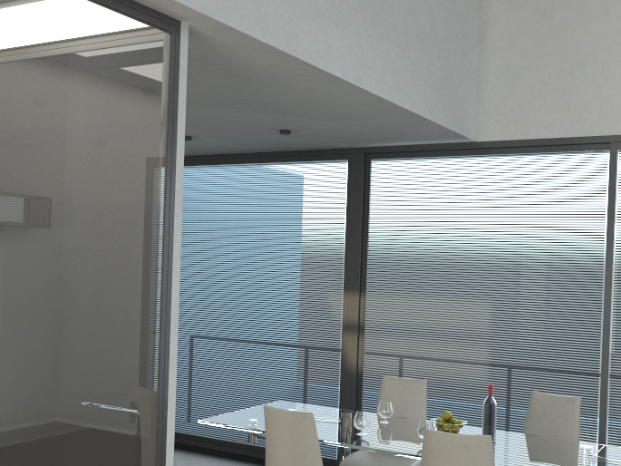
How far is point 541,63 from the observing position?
19.5ft

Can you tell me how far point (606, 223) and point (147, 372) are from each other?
12.2 ft

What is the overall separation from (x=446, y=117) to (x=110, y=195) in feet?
10.4

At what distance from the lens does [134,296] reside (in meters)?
3.15

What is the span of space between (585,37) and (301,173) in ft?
8.19

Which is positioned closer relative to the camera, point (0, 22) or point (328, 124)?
point (0, 22)

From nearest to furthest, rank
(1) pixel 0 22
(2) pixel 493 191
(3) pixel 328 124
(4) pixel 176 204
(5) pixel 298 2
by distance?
(1) pixel 0 22 < (4) pixel 176 204 < (5) pixel 298 2 < (3) pixel 328 124 < (2) pixel 493 191

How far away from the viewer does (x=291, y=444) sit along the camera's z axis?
13.5 feet

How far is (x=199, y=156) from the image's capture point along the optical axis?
24.6 ft

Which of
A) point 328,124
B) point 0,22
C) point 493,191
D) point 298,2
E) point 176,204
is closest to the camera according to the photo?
point 0,22

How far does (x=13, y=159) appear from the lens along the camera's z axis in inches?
104

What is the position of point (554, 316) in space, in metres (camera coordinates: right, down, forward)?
(1.77, 0.61, 5.79)

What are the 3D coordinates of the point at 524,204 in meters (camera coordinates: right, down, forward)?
(1.58, -0.21, 5.96)

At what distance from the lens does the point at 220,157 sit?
739 centimetres

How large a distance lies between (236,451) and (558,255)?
10.9 feet

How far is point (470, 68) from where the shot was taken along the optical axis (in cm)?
604

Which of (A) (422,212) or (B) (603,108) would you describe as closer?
(B) (603,108)

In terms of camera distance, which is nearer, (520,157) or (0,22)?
(0,22)

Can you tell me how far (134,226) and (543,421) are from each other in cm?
304

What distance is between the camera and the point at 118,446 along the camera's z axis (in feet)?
10.1

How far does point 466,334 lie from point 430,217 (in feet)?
3.15

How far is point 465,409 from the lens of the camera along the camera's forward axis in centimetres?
610

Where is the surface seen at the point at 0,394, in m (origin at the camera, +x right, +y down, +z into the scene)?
(-1.01, 0.53, 2.60)
